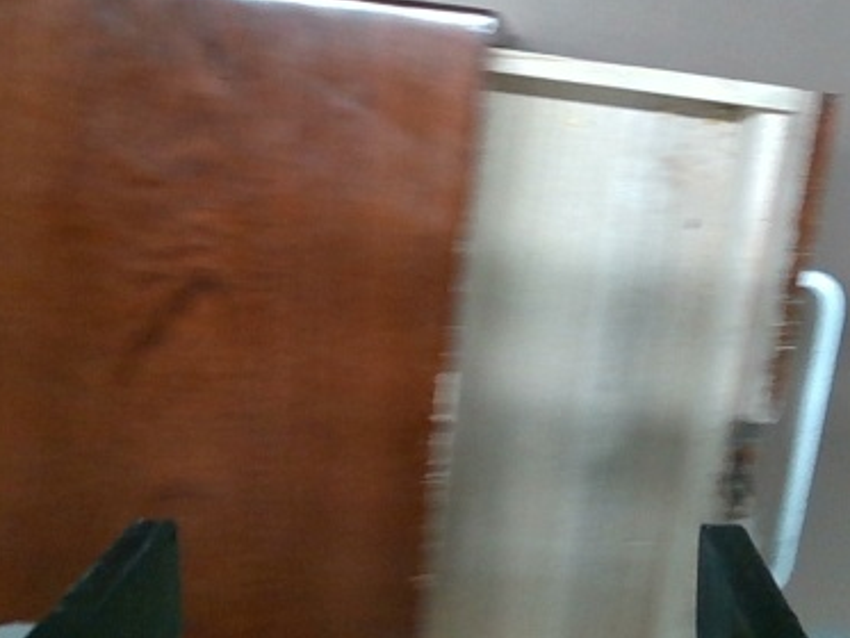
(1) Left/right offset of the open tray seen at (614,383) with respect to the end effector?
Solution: 2.7 inches to the right
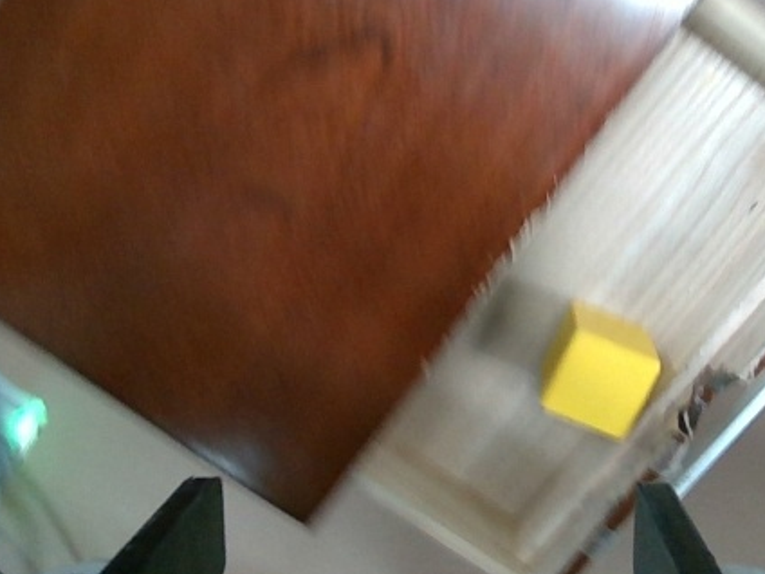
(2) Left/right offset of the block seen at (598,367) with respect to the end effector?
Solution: 2.9 inches to the right
